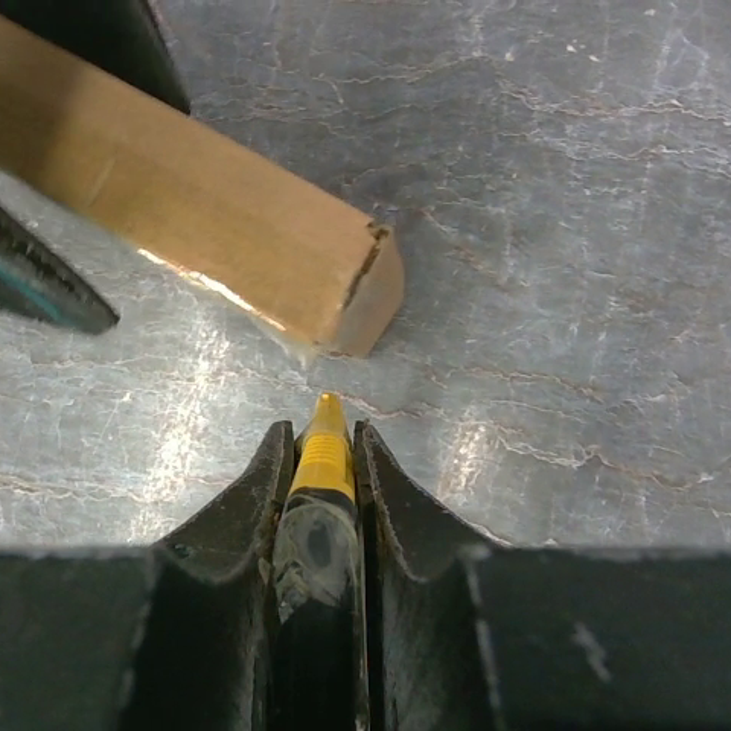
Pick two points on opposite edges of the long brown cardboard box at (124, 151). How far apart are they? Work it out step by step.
True size ≈ 3.2 cm
Edge pixels: (86, 217), (155, 100)
Size in pixels = sqrt((155 - 86)^2 + (217 - 100)^2) = 136 px
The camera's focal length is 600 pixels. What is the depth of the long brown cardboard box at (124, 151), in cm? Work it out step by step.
Distance from the camera = focal length * true size / size in pixels = 600 * 3.2 / 136 = 14.1 cm
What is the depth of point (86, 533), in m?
0.281
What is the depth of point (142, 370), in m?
0.276
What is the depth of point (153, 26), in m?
0.152
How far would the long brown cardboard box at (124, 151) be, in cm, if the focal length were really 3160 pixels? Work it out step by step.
Distance from the camera = focal length * true size / size in pixels = 3160 * 3.2 / 136 = 74.4 cm
